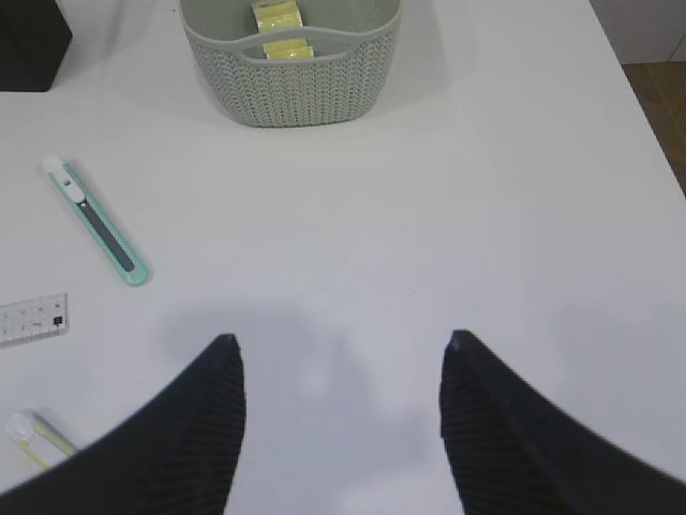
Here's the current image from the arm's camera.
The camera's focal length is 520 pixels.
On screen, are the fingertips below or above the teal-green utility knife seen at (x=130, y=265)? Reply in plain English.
The fingertips appear below the teal-green utility knife seen at (x=130, y=265) in the photo.

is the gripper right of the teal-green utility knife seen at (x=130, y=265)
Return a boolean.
True

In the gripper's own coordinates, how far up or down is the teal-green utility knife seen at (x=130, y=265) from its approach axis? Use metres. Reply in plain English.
The gripper's vertical error to the teal-green utility knife seen at (x=130, y=265), expressed in its own frame, is 0.086 metres down.

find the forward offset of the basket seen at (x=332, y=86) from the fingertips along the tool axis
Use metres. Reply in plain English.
Along where the gripper points, the separation between its tips and the basket seen at (x=332, y=86) is 0.281 metres.

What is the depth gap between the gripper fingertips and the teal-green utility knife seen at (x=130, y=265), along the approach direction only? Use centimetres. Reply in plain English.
The approach-axis offset between the TCP and the teal-green utility knife seen at (x=130, y=265) is 21.1 centimetres.

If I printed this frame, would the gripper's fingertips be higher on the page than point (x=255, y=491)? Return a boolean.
True.

